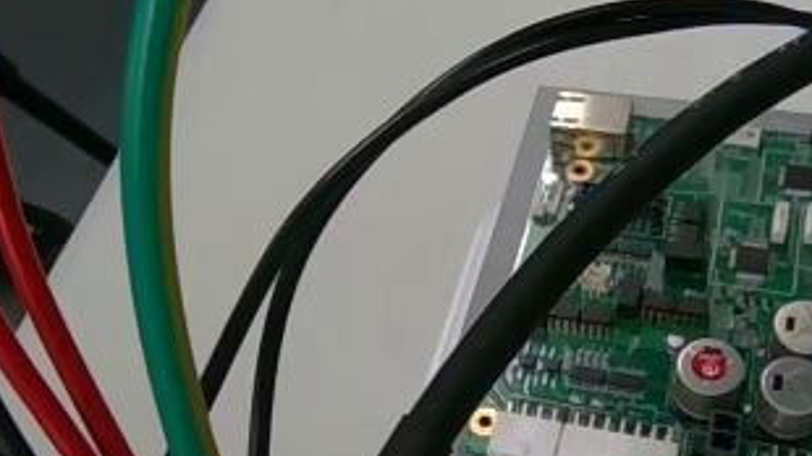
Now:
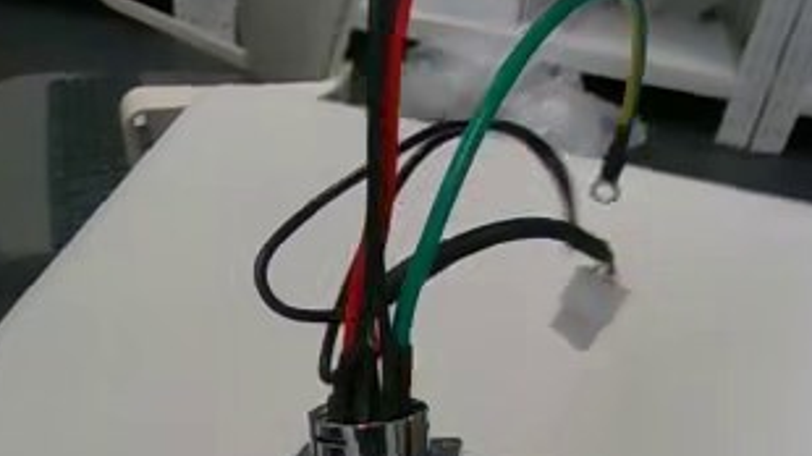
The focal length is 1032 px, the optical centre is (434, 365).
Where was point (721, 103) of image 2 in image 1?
out of view
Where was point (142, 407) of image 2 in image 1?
[353, 84]
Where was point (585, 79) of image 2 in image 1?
out of view
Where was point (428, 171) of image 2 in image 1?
out of view
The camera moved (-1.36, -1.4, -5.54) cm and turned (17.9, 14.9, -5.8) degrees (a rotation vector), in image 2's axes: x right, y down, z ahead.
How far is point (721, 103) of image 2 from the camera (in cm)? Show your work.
Same point in image 1: out of view, so can't triangulate
Estimated depth ~ 277.8 cm
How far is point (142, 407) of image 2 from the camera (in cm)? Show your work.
Same point in image 1: (353, 84)
Lens distortion: small
Corrected for the turn = (353, 84) rotated by (-17.9, -14.9, 5.8) degrees = (91, 388)
Shift in x = 91 - 142 = -51 px
Pixels from centre = 91 - 434 = -343 px
Depth = (focal length * move right - pixels from centre * move ahead) / shift = (1032 * (-1.36) - (-343) * (-5.54)) / (-51) = (-1403.52 - 1900.22) / (-51) = -3303.74 / (-51) = 64.8 cm
